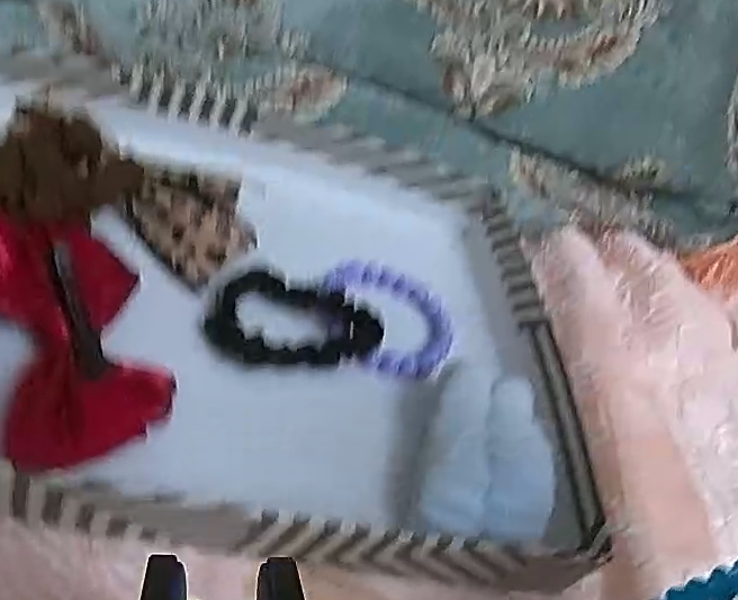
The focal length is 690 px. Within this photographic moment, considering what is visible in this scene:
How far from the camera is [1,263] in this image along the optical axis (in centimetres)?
21.5

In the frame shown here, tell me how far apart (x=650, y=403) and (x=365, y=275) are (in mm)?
200

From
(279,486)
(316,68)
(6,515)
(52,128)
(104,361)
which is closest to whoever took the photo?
(6,515)

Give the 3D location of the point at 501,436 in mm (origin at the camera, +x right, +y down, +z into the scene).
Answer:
(51, 49, 255)

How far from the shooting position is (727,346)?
50.1cm

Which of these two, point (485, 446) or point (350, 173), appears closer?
point (485, 446)

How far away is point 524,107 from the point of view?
479 mm

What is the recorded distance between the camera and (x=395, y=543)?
20.8cm

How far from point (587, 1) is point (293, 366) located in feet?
1.18

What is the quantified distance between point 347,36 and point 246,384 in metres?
0.26

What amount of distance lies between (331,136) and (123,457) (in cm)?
21.2

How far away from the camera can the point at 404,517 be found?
25.5cm

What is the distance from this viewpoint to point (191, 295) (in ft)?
0.93

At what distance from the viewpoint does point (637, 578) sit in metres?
0.28

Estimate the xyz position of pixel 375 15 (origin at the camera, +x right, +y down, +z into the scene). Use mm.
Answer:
(11, -183, 423)

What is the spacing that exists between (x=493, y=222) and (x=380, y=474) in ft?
0.60

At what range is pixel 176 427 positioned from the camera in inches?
9.29

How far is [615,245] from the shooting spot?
1.568 ft

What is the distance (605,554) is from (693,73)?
393mm

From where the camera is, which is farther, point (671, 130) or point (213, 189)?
point (671, 130)

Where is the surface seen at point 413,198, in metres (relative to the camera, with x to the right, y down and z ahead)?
(0.026, -0.058, 0.394)

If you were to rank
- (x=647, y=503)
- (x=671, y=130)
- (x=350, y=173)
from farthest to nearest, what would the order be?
(x=671, y=130), (x=350, y=173), (x=647, y=503)

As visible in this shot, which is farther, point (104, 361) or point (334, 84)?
point (334, 84)
